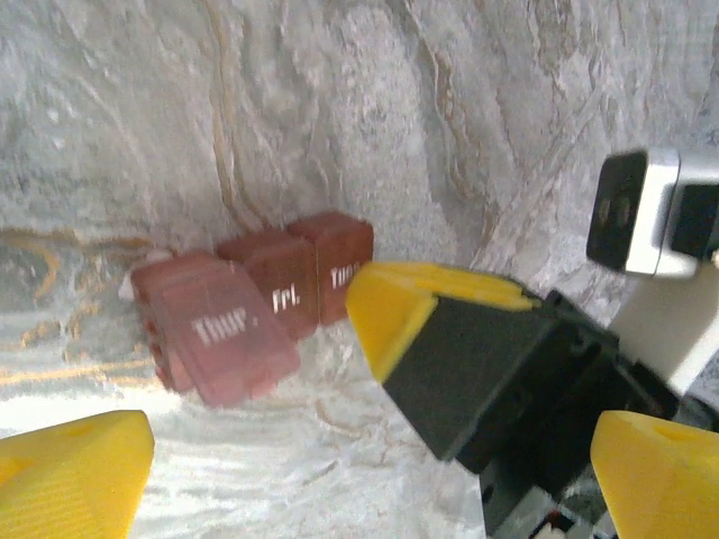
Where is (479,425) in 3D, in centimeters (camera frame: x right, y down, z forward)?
(3.7, 5.0, 14.2)

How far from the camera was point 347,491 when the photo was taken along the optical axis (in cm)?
26.0

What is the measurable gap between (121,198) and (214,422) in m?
0.096

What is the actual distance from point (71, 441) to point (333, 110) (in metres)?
0.137

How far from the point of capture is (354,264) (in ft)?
0.556

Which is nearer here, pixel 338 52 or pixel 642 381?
pixel 642 381

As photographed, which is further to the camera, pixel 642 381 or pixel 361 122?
pixel 361 122

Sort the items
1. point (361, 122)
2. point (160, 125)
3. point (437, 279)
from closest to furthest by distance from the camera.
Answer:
point (160, 125) → point (437, 279) → point (361, 122)

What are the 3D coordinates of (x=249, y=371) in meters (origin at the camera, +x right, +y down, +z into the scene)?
(-0.029, 0.026, 0.113)

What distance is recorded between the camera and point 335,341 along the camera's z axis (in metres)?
0.212

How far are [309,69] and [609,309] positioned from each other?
0.508 m

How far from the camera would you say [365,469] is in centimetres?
26.7

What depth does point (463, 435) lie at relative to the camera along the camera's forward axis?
0.141 metres

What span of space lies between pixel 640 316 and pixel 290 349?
12.6 cm

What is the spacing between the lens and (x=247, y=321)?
4.83 inches

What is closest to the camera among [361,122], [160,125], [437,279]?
[160,125]

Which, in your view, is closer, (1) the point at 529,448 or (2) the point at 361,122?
(1) the point at 529,448

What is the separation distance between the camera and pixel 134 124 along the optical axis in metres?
0.125

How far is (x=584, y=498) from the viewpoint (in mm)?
118

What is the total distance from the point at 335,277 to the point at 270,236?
28 mm

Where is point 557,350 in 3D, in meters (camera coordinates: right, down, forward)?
(0.060, 0.025, 0.136)

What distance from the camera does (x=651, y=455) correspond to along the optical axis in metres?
0.076

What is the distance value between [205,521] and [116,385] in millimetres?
85
